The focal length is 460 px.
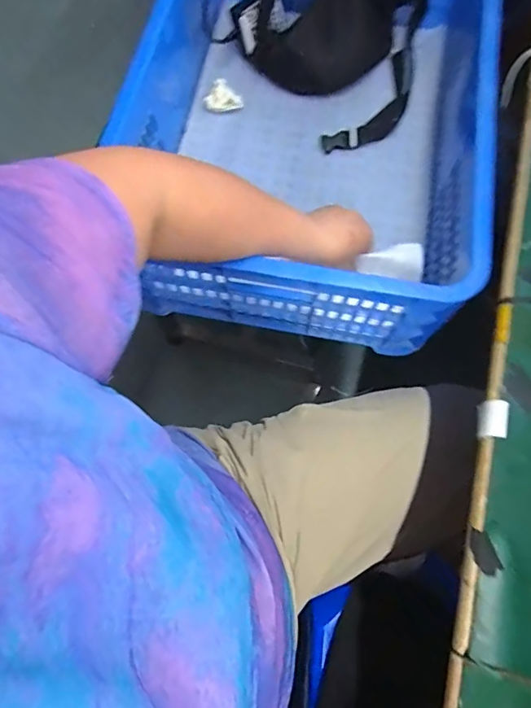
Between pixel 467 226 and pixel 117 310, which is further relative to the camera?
pixel 467 226

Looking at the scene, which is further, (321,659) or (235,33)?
(235,33)

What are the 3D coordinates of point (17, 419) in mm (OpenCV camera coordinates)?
(-87, 23, 160)

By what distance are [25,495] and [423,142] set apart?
0.717 meters

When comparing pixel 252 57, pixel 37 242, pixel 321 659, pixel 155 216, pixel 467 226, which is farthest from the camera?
pixel 252 57

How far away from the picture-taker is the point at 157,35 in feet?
1.800

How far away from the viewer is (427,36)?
74.8 cm

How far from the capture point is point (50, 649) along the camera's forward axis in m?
0.161

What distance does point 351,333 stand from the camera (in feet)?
1.894

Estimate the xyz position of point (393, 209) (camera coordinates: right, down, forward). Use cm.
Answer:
(18.6, -21.0, 66.0)

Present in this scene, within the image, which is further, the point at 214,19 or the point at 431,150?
the point at 214,19

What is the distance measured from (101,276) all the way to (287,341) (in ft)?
2.951

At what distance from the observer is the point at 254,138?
2.307ft

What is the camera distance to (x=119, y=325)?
254 millimetres

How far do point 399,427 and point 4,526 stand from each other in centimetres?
40.7

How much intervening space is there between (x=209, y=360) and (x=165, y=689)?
3.071 feet

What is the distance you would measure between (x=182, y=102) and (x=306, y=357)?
2.067ft

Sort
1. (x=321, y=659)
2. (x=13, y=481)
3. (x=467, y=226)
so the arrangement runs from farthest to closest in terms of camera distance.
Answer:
(x=321, y=659), (x=467, y=226), (x=13, y=481)

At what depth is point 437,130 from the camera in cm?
68.3

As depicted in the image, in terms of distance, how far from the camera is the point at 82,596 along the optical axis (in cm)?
17.9

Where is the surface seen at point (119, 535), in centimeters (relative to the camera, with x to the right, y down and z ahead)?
(-6.1, 7.6, 19.1)

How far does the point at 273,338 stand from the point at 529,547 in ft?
2.744

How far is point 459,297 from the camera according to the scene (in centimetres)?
43.4
